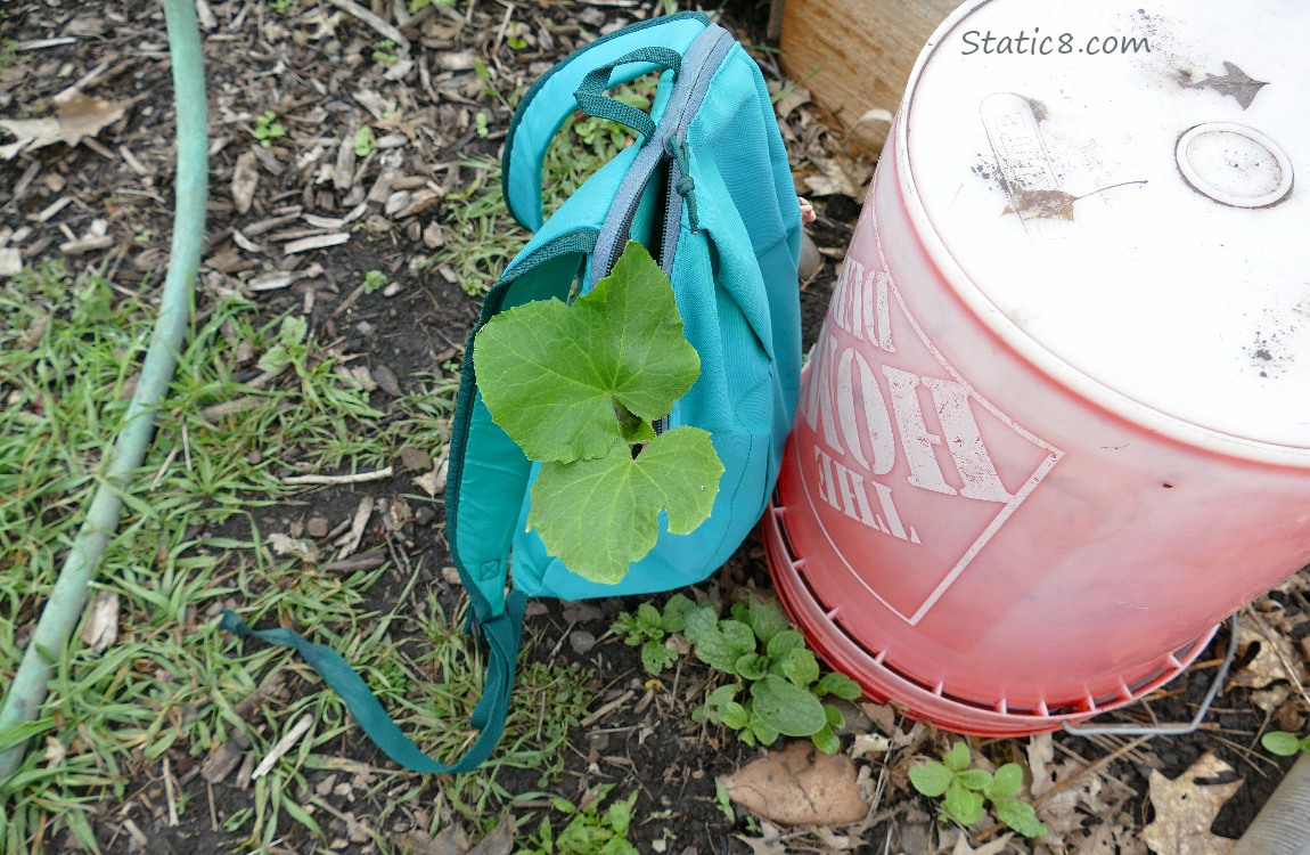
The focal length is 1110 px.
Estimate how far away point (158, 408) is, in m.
0.888
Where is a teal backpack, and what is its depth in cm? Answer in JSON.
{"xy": [719, 306], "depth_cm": 63.3}
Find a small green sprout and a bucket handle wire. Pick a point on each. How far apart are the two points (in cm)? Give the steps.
Small green sprout: at (976, 791), depth ~ 74.2 cm
Bucket handle wire: at (1168, 726), depth ~ 78.2 cm
Offset across the image ~ 15.0 cm
Depth offset = 78.2 - 74.2 = 4.0 cm
Distance = sqrt(offset across the image**2 + depth offset**2) = sqrt(15.0**2 + 4.0**2) = 15.5 cm
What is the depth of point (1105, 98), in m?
0.529
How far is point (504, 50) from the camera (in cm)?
106.0
